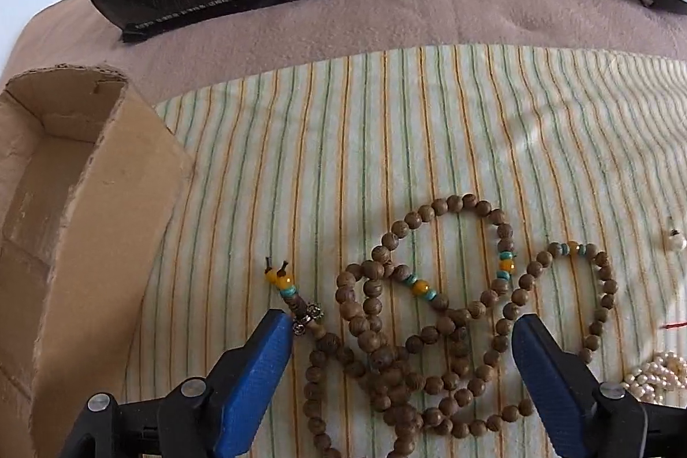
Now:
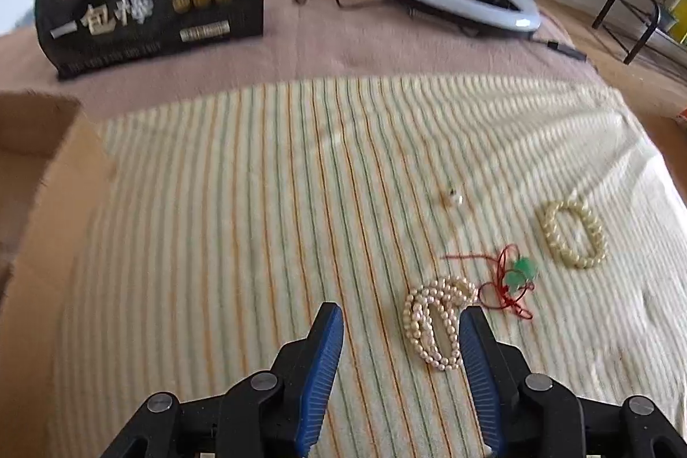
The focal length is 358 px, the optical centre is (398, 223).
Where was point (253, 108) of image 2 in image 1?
[407, 80]
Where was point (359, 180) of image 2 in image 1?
[569, 206]
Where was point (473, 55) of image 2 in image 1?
[656, 31]
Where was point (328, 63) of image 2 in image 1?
[498, 22]
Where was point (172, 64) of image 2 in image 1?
[276, 15]
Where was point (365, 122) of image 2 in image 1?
[566, 115]
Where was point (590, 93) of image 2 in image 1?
out of view
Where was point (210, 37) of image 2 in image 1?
out of view
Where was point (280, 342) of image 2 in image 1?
[454, 453]
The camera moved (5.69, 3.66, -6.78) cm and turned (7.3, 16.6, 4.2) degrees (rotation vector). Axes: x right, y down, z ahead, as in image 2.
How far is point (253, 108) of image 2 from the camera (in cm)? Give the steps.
Same point in image 1: (407, 80)
Lens distortion: too large to triangulate
Depth ≈ 24.0 cm
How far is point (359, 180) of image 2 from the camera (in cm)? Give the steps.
Same point in image 1: (569, 206)
Lens distortion: too large to triangulate
Depth ≈ 23.0 cm
